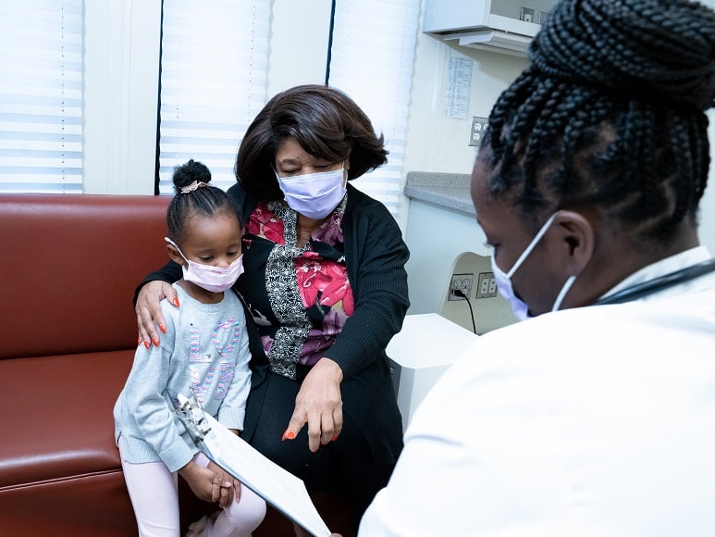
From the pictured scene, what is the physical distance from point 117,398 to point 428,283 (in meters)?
1.48

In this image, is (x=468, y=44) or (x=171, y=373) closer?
(x=171, y=373)

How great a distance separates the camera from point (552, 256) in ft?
2.07

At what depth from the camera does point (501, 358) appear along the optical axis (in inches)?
21.4

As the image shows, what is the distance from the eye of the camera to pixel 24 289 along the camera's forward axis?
163 centimetres

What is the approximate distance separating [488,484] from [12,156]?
72.1 inches

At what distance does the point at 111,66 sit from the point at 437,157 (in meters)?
1.34

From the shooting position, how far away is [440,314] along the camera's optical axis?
8.74 ft

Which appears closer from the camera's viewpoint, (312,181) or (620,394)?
(620,394)

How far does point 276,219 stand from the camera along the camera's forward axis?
4.96 feet

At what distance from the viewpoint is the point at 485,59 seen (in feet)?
8.51

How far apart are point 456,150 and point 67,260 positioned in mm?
1649

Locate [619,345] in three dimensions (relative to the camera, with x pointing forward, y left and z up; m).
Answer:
(0.53, -0.22, -0.07)

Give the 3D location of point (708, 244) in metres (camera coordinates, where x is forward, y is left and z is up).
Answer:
(2.50, -1.41, 0.10)

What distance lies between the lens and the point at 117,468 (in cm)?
127

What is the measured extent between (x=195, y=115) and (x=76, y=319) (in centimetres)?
80

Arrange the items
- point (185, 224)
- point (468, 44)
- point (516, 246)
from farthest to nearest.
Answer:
1. point (468, 44)
2. point (185, 224)
3. point (516, 246)

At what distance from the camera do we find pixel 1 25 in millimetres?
1732

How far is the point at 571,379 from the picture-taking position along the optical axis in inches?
20.2

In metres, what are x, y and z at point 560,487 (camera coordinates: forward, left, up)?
(0.50, -0.16, -0.18)

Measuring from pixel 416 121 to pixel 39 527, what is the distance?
195 centimetres

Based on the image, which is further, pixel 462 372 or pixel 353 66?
pixel 353 66

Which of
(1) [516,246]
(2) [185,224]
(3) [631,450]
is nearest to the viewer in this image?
(3) [631,450]
